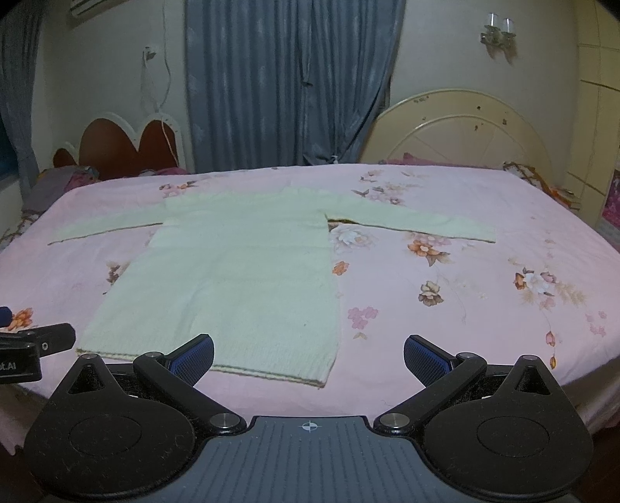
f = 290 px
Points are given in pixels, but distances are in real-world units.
distance from the point at <121, 333> to the point at <224, 121> is roughly one hundred seventy-nine centimetres
From the viewpoint, the point at <135, 64> is farther than the point at <121, 333> by approximately one hundred eleven centimetres.
The point at <546, 184> appears at a camera distance of one hundred seventy centimetres.
The point at <319, 348> has a depth from the camera of thirty-two centimetres.
Measured from the camera, the point at <224, 121> is one hundred seventy-one centimetres away.
Depth comparison of the point at <362, 223> and the point at <257, 165>: the farther is the point at <257, 165>.
